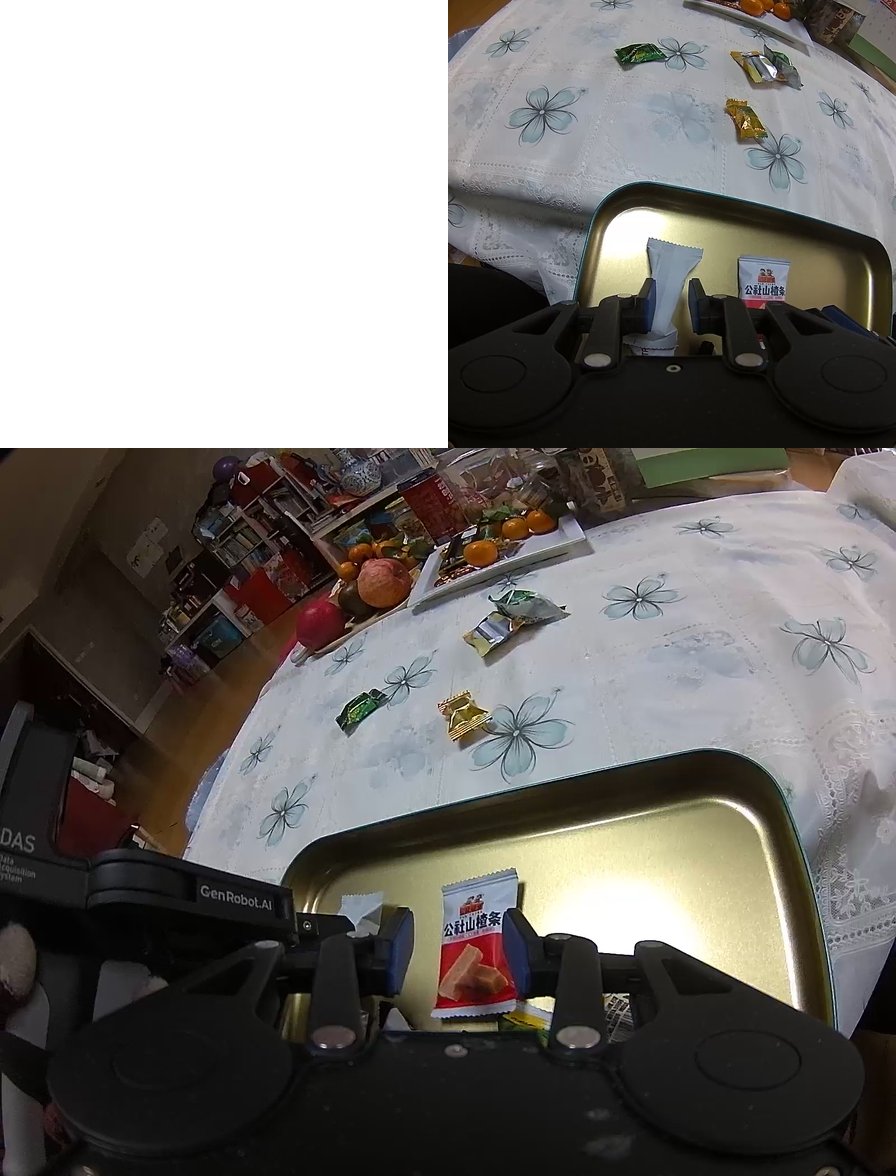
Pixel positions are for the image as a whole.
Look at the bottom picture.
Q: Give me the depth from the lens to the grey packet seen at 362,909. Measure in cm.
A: 25.0 centimetres
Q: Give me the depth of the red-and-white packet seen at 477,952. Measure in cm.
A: 19.2 centimetres
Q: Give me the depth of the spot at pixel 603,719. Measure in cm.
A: 26.3 centimetres
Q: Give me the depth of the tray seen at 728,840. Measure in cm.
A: 17.5 centimetres
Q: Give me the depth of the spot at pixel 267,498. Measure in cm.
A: 203.8 centimetres
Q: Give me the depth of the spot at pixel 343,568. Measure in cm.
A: 65.6 centimetres
